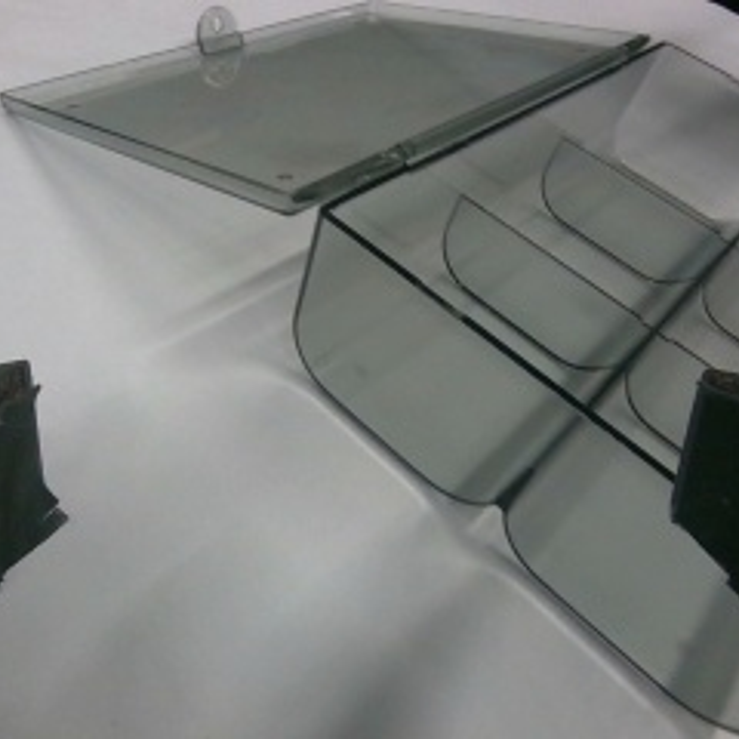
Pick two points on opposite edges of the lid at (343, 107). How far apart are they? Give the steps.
Real span ≈ 14.8 cm
Edges: (23, 114), (534, 103)
Span in the image = √((534 − 23)² + (114 − 103)²) = 511 px
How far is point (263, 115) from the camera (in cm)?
23.0
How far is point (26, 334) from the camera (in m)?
0.152
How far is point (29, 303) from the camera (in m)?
0.158
